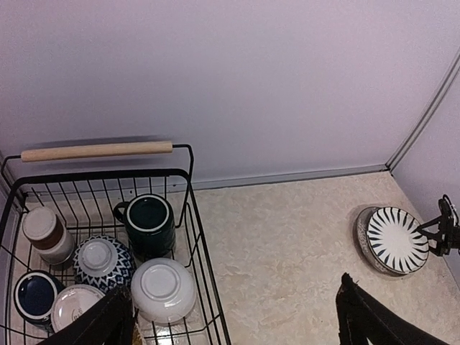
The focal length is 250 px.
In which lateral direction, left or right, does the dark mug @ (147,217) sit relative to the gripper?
left
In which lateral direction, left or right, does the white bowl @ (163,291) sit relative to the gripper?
left
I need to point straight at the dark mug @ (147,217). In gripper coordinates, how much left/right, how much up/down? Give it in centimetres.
left: 13.1 cm and down: 14.3 cm
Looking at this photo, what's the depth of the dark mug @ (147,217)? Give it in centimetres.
38.2 cm
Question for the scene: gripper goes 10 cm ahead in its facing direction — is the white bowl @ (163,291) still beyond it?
yep
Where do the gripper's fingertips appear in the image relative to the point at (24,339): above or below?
above
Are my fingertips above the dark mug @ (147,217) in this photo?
nope
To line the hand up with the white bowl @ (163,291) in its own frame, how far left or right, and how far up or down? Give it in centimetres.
left: 10.0 cm and down: 21.8 cm
